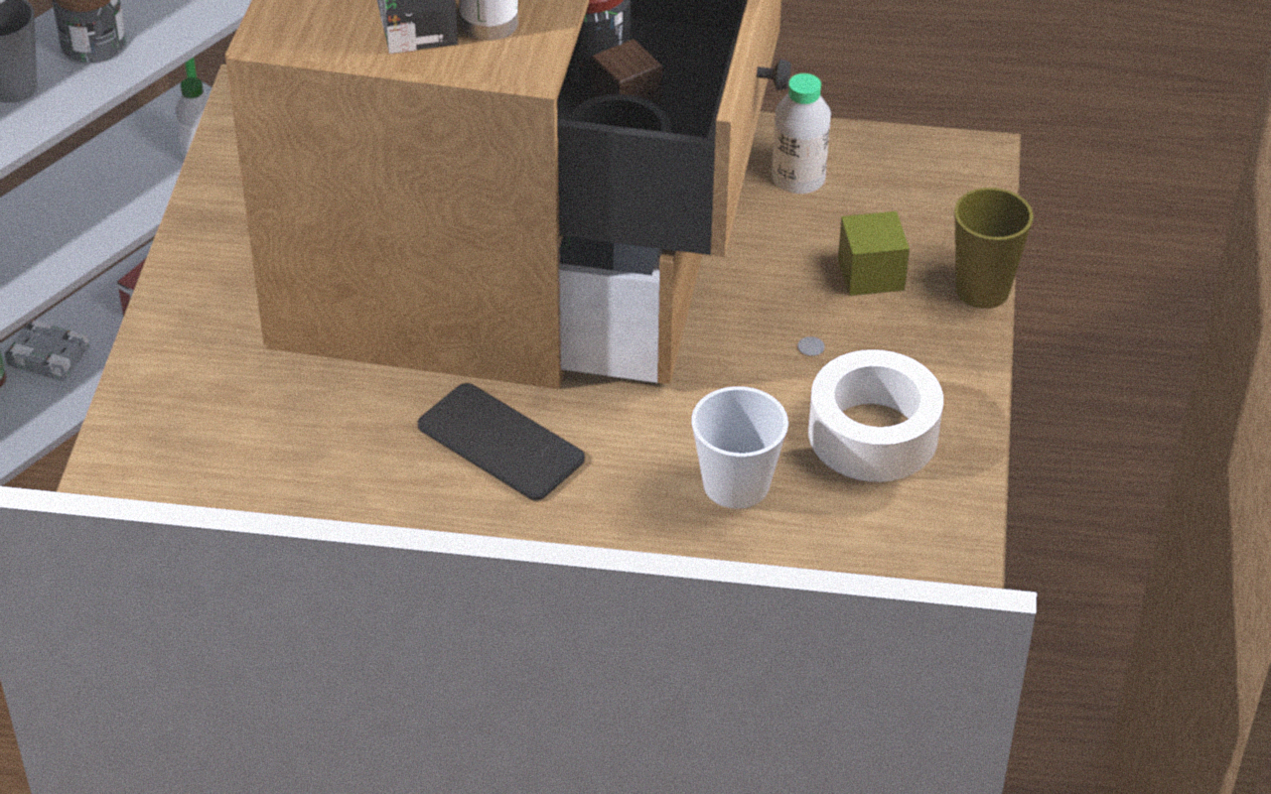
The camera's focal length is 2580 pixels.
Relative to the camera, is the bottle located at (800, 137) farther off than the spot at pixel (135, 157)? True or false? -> false
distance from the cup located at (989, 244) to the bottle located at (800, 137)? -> distance from the cup located at (989, 244) to the bottle located at (800, 137) is roughly 0.24 m
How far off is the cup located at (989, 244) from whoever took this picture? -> The camera is separated from the cup located at (989, 244) by 2.33 m.
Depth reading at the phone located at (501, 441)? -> The phone located at (501, 441) appears at a camera distance of 2.26 m.
